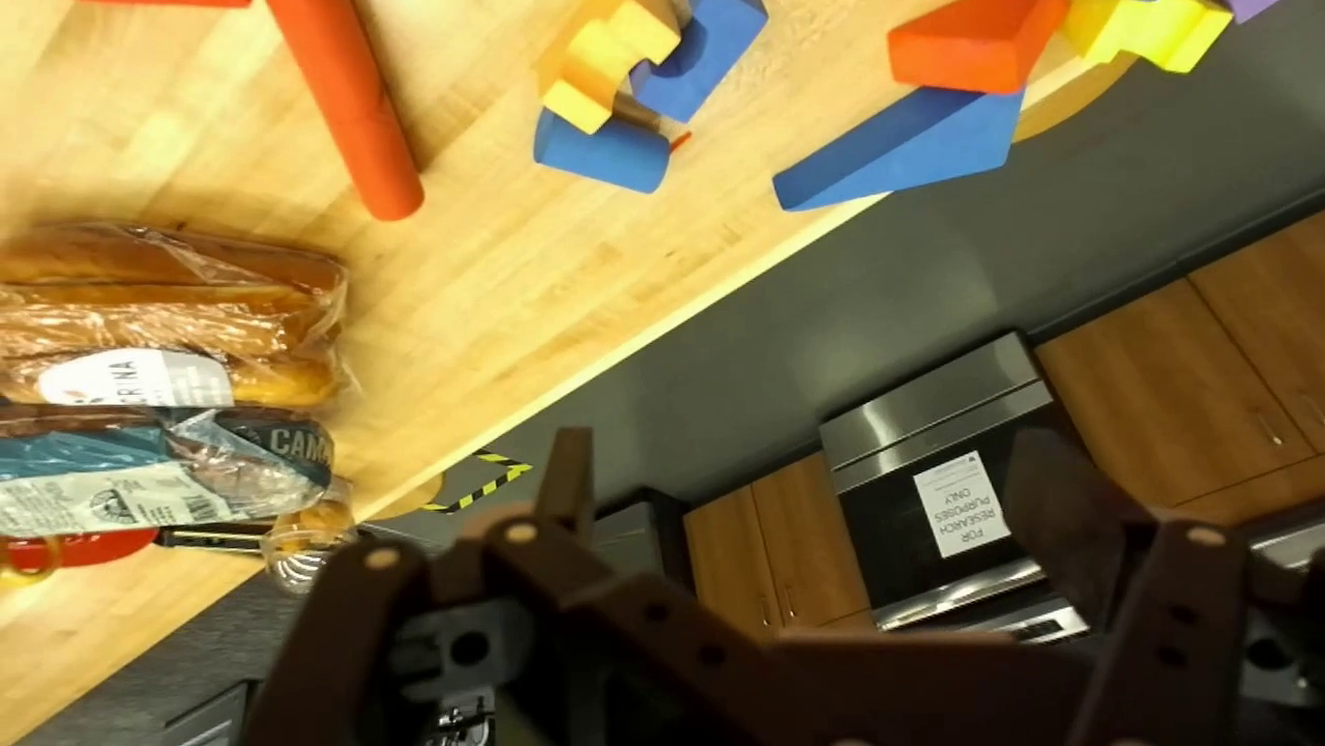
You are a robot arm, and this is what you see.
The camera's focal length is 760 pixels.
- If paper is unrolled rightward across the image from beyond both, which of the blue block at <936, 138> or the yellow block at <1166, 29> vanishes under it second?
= the yellow block
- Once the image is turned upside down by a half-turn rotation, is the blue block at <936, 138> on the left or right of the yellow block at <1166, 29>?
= right
